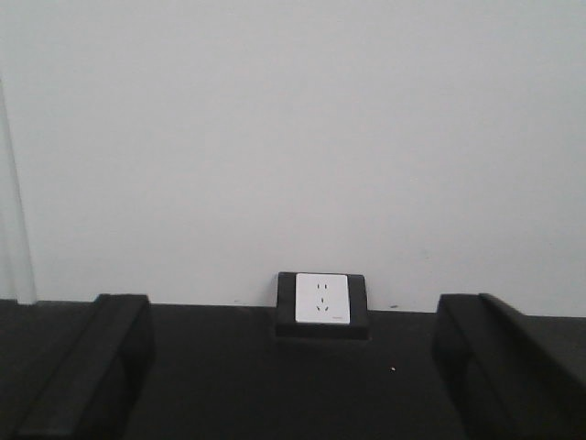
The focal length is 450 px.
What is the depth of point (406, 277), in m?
0.791
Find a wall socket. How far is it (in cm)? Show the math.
Pixel: (322, 298)
Endpoints: (296, 298), (349, 298)
Size in the image = 349 - 296 = 53 px
True size ~ 8.7 cm
Distance = focal length * true size / size in the image = 450 * 8.7 / 53 = 73.9 cm
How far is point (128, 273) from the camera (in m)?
0.787
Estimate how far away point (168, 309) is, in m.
0.792
